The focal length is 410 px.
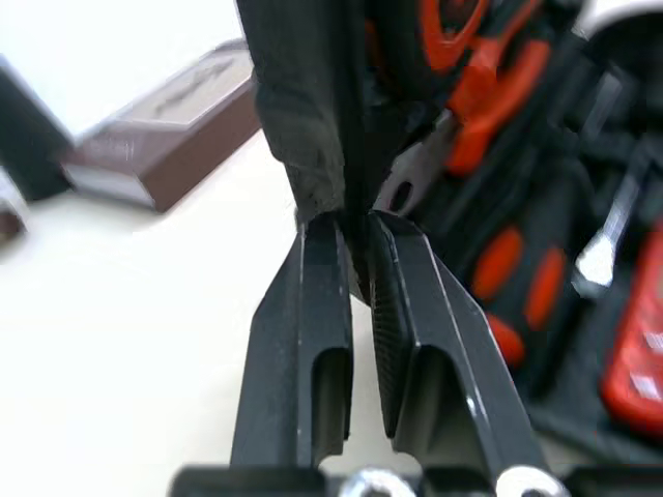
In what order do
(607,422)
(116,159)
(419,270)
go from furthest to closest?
(116,159)
(607,422)
(419,270)

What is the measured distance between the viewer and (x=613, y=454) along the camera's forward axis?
0.347ft

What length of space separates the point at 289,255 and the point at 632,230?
0.459ft

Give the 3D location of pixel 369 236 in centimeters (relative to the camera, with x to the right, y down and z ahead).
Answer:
(0.8, -0.2, 8.6)

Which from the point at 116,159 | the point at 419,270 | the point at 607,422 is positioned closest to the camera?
the point at 419,270

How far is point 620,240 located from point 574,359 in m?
0.05

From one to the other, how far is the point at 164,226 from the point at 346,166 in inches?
11.82

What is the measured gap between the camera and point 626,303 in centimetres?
12.9

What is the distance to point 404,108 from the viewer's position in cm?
8.4

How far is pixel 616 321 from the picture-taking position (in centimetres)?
12.6

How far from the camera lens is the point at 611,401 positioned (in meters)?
0.11

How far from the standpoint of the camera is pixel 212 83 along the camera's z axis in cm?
39.9

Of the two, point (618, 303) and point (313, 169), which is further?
point (618, 303)

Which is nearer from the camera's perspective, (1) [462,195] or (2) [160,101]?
(1) [462,195]

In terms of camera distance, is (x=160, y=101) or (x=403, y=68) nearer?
(x=403, y=68)

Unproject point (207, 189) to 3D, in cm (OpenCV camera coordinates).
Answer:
(-11.2, -5.1, 36.5)

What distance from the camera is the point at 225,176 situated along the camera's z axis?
374 mm

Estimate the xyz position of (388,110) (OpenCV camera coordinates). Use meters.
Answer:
(0.011, -0.027, 0.081)

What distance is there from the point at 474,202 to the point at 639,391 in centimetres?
7.0

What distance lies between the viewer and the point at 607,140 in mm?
176

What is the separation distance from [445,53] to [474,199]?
59 mm

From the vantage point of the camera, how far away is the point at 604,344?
122mm
